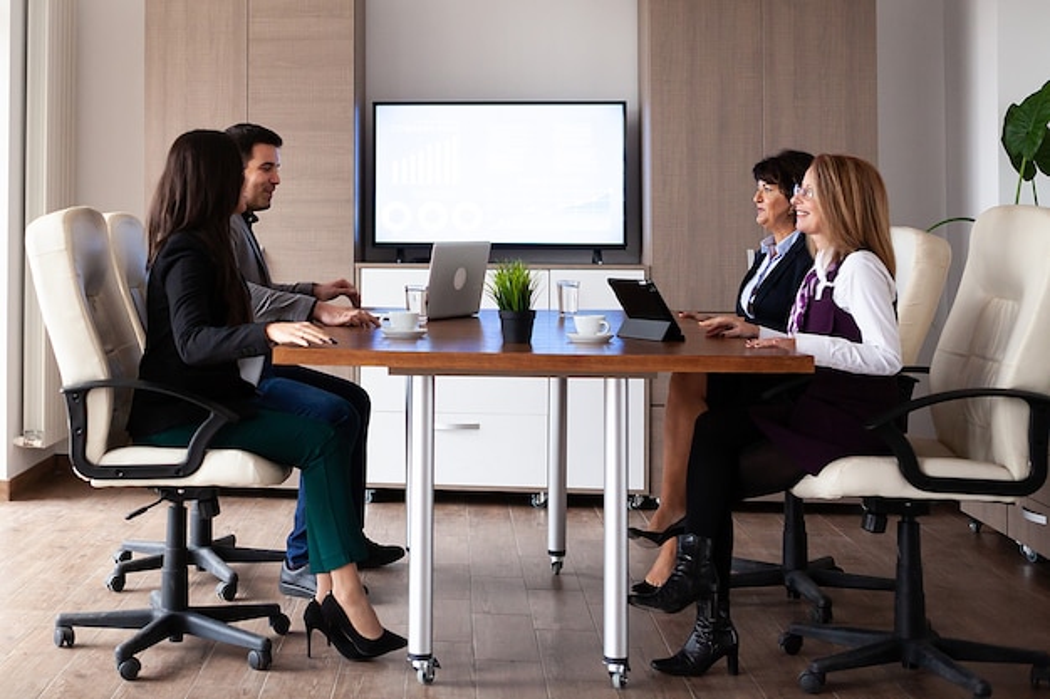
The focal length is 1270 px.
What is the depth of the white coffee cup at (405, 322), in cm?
304.1
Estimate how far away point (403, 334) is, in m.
3.049
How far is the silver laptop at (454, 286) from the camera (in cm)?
370.7
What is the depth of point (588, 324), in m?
2.980
